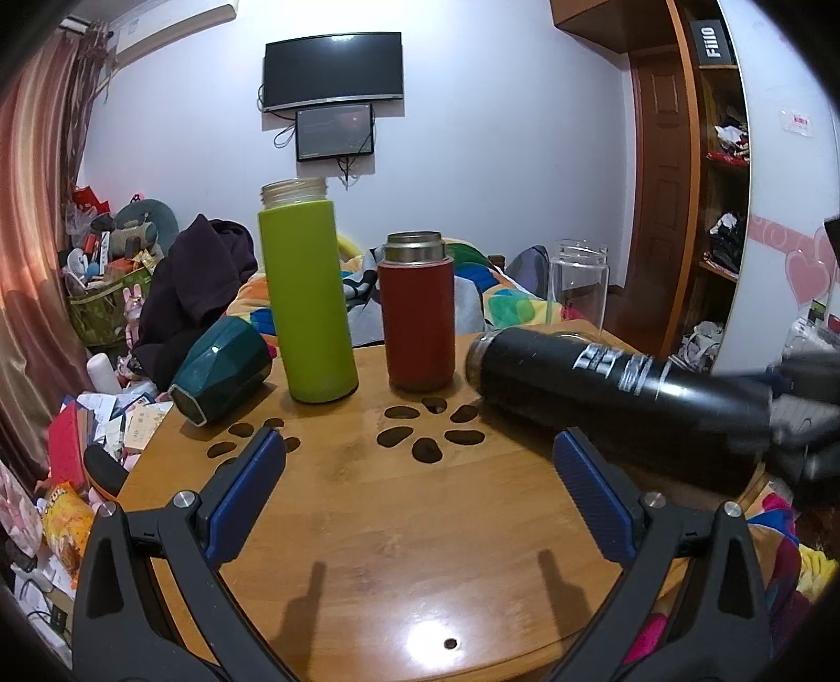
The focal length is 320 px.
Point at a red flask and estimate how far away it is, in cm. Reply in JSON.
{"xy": [415, 270], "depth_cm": 22.7}
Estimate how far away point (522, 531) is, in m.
0.14
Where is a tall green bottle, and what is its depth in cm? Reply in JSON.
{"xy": [295, 216], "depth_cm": 20.2}
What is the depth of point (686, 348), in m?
1.18
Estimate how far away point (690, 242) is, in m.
1.00
